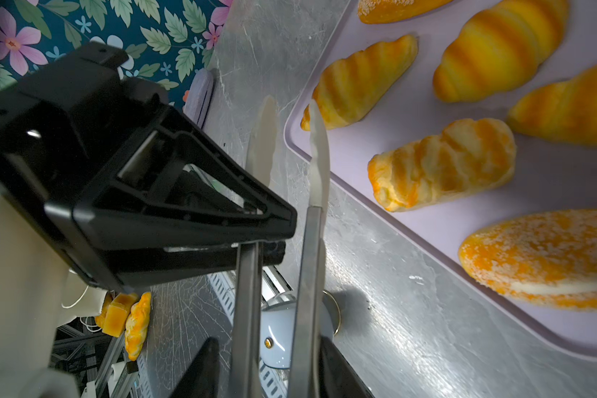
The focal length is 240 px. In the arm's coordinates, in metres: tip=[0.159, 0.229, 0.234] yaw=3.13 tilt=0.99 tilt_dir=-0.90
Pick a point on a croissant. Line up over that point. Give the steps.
Croissant: pixel (359, 77)
Going straight down, the gripper lands at: (262, 349)
Error right in the picture ≈ -0.014 m (measured in the arm's xy plane; from this camera angle, the point appears right of the landing spot)
Error up in the picture ≈ 0.228 m
Picture right, in the arm's axes = (cos(yaw), sin(yaw)) = (cos(3.13), sin(3.13)) = (-1.000, 0.012)
Picture up, in the arm's axes = (-sin(yaw), cos(yaw)) = (-0.012, -1.000)
Move = error right × picture right + error up × picture up = -0.014 × (-1.000, 0.012) + 0.228 × (-0.012, -1.000) = (0.011, -0.228) m
Target = tip + move = (0.159, 0.229) + (0.011, -0.228) = (0.170, 0.001) m
Distance to move = √(0.011² + (-0.228)²) = 0.228 m
Lined up before the move (within 0.02 m)? 0.228 ≥ 0.02, so no
